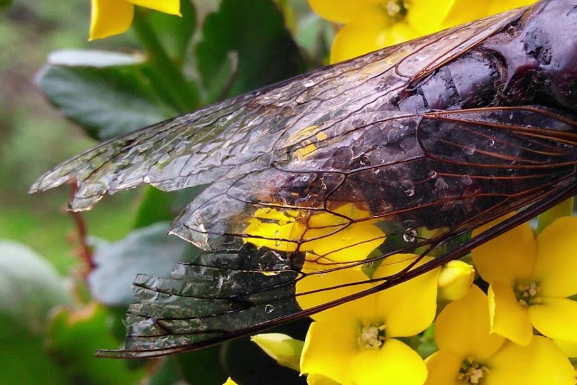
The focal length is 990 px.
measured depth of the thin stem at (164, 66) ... 11.6 cm.
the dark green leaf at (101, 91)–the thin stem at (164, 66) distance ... 1.2 cm.
